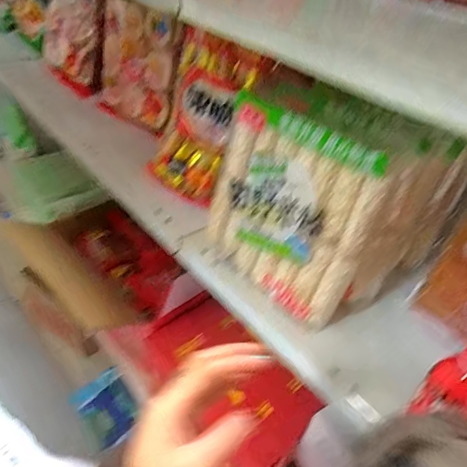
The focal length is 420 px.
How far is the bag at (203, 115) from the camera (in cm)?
69.9
